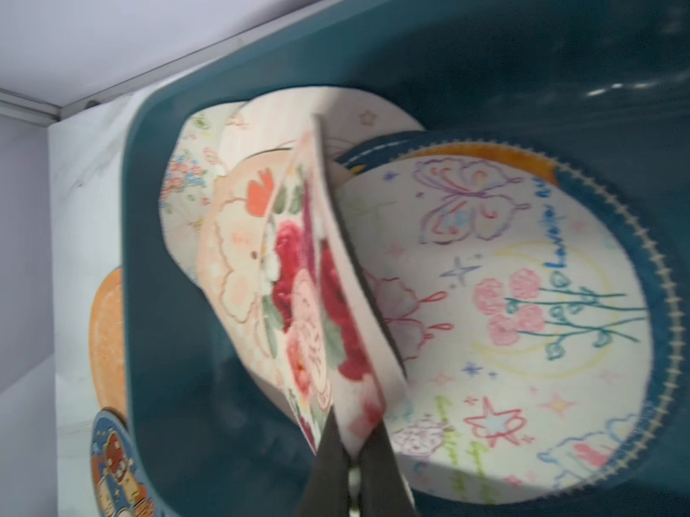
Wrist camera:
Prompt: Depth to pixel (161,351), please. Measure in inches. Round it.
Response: The depth of pixel (161,351) is 9 inches.

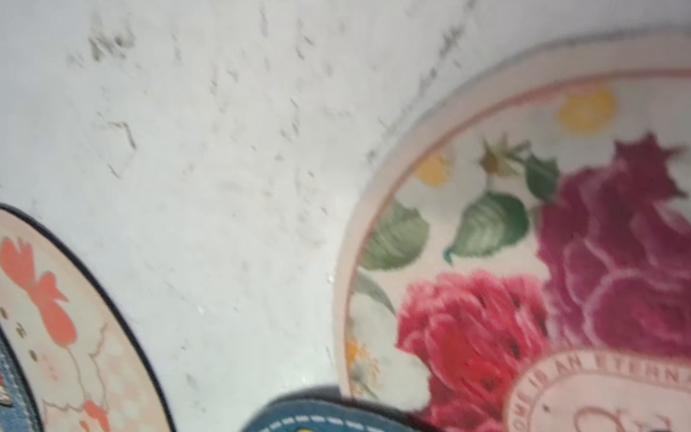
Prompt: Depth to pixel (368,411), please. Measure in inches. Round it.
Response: The depth of pixel (368,411) is 7 inches.

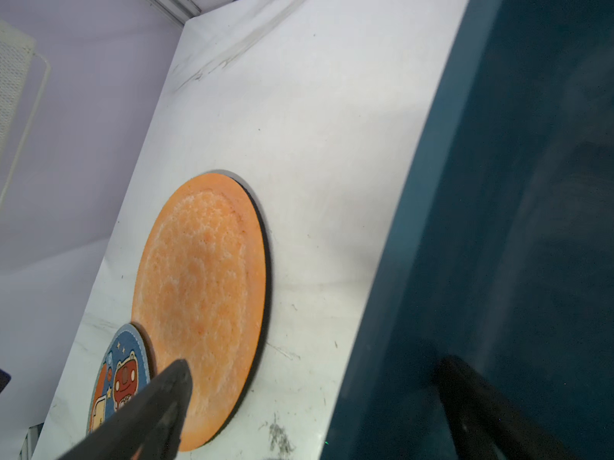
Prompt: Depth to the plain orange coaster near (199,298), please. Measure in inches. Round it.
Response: The depth of the plain orange coaster near (199,298) is 9 inches.

